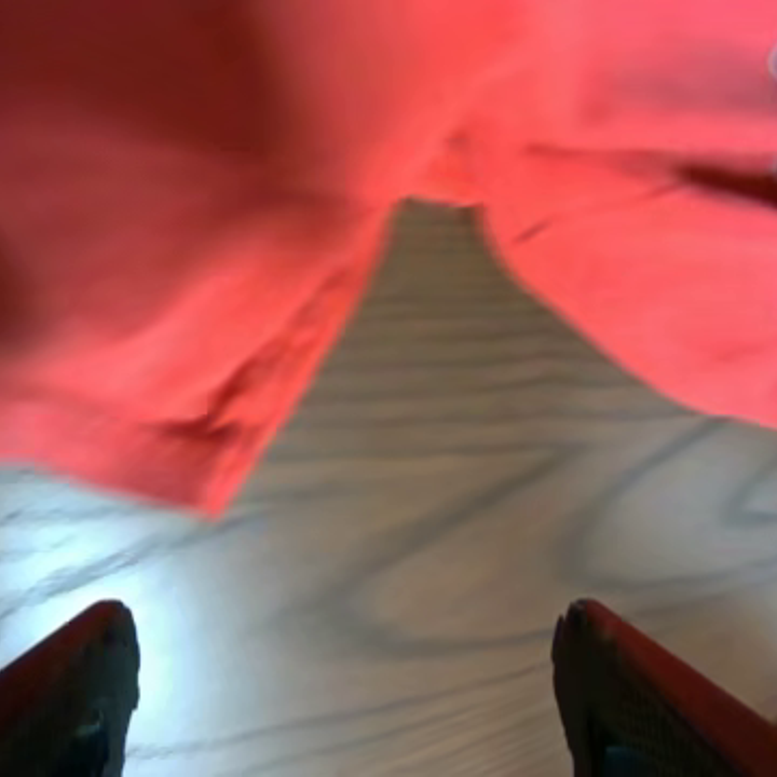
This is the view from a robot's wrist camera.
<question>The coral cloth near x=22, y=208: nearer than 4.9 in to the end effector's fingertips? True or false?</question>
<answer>true</answer>
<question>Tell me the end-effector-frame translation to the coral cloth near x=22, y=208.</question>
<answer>left 2.2 in; up 1.9 in; forward 2.0 in</answer>
